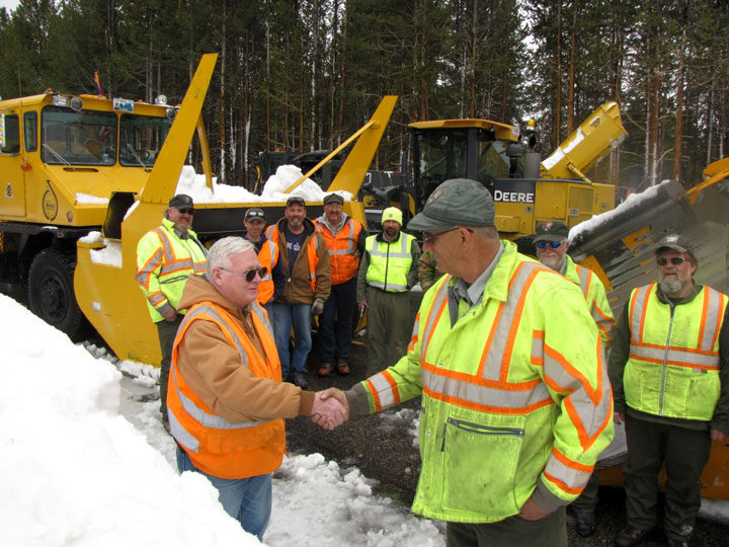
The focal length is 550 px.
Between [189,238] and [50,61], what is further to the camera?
[50,61]

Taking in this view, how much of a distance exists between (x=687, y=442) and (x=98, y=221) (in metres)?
6.07

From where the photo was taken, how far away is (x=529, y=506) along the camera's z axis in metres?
1.73

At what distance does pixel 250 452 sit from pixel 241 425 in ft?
0.45

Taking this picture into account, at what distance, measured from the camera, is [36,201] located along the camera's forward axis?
6.73 metres

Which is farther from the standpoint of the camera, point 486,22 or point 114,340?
point 486,22

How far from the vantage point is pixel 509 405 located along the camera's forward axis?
1.70m

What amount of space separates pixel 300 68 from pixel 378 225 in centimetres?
1556

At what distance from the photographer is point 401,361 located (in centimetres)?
228

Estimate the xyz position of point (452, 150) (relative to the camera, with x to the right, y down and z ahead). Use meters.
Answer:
(1.37, -1.93, 8.65)

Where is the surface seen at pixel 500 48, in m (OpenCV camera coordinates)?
(5.67, -9.37, 22.92)

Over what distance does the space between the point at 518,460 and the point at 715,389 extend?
67.5 inches

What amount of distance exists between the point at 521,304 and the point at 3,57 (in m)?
41.5

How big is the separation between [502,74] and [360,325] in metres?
19.8

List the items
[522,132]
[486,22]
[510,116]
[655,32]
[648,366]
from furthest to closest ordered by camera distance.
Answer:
1. [510,116]
2. [486,22]
3. [655,32]
4. [522,132]
5. [648,366]

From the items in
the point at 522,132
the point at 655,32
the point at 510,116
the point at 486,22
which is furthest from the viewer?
the point at 510,116

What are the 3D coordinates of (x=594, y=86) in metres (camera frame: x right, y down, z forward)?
(8.43, -6.83, 20.16)

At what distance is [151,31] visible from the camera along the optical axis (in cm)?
2514

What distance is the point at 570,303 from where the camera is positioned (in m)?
1.68

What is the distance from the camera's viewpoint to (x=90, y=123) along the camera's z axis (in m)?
6.94

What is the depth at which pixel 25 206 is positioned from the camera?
690cm

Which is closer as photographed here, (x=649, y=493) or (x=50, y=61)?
(x=649, y=493)

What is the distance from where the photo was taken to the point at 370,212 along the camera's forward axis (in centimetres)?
977
